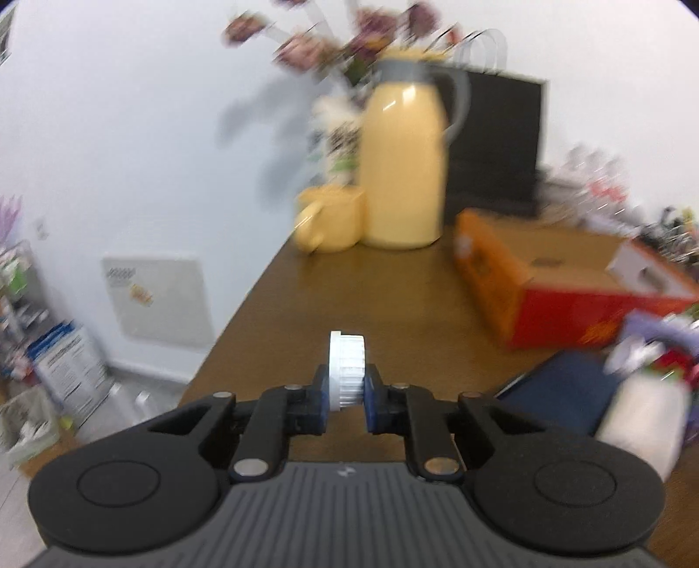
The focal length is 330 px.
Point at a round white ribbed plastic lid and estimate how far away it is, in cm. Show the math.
Pixel: (347, 372)
Endpoints: (346, 334), (346, 407)
Size in pixels = 407 - 334 = 73 px
Actual size ~ 3.2 cm
Distance from the camera = focal length * actual size / size in pixels = 330 * 3.2 / 73 = 14.5 cm
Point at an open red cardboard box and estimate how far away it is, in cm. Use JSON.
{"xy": [581, 301], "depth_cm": 23.9}
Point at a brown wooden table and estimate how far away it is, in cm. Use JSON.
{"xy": [393, 297], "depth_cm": 36.5}
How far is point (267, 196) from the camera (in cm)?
74.7
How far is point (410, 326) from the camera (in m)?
0.316
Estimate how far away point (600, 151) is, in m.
0.575
